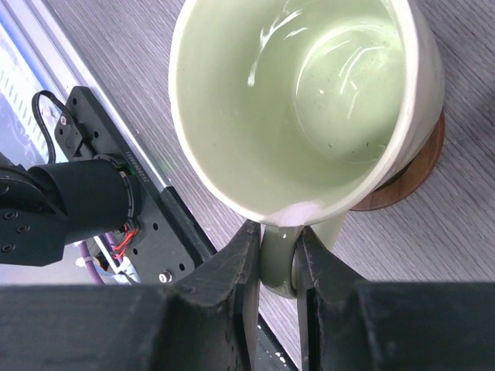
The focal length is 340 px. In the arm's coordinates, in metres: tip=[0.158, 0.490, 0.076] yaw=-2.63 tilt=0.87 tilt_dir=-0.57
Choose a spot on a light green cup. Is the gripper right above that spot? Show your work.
Light green cup: pixel (302, 101)
Going straight down, the gripper lands at: (330, 207)
Offset right in the image ≈ -0.003 m
Offset up in the image ≈ 0.059 m
Image right, in the arm's axes = (cos(yaw), sin(yaw)) = (cos(-2.63), sin(-2.63)) = (-0.872, -0.490)
Image up, in the arm's axes = (-sin(yaw), cos(yaw)) = (0.490, -0.872)
Move = offset right × image right + offset up × image up = -0.003 × (-0.872, -0.490) + 0.059 × (0.490, -0.872) = (0.032, -0.050) m
New position = tip + move = (0.158, 0.490) + (0.032, -0.050) = (0.190, 0.440) m
Length of the move = √(0.032² + (-0.050)²) = 0.059 m
Lined up (within 0.02 m)? 0.059 ≥ 0.02, so no
